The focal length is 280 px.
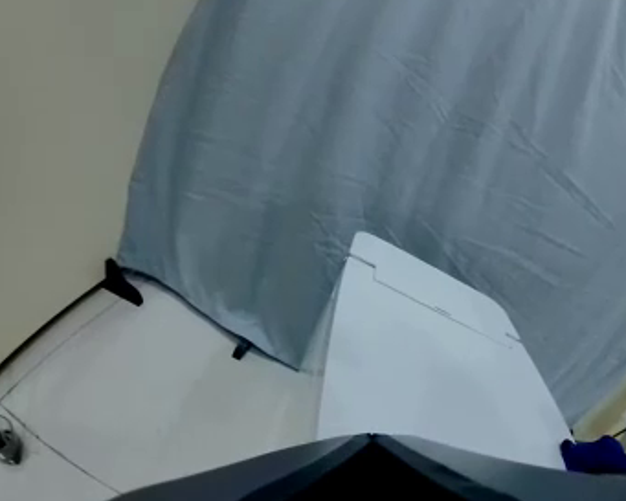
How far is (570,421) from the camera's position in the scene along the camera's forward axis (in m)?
0.71

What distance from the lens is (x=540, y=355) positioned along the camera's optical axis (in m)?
0.66

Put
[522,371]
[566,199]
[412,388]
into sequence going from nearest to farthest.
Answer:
[412,388]
[522,371]
[566,199]

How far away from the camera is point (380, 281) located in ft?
1.41

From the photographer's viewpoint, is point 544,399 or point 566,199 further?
point 566,199

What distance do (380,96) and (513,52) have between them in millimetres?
346

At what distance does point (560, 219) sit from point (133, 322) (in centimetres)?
126.1

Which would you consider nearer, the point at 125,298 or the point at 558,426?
the point at 558,426

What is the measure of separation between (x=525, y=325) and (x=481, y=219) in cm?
37.6

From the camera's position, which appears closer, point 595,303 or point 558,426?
point 558,426

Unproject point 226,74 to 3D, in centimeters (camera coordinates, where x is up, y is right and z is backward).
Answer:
(45.8, -23.9, -68.6)

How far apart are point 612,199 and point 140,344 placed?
1401 millimetres

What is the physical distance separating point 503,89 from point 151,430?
1167mm

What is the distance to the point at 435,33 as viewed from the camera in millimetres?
532

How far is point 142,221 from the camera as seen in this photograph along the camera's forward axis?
83.3 cm

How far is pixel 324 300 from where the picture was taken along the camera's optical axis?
78.3 cm

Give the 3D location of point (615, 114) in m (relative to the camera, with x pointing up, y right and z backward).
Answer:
(0.404, 0.758, -0.430)

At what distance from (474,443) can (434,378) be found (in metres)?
0.09

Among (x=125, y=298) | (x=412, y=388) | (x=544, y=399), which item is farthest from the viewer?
(x=125, y=298)

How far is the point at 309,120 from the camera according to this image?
2.185 ft

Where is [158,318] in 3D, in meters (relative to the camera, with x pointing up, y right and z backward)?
(-0.200, -0.492, -0.839)

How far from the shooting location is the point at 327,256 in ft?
2.44

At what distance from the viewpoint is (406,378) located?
0.27 metres
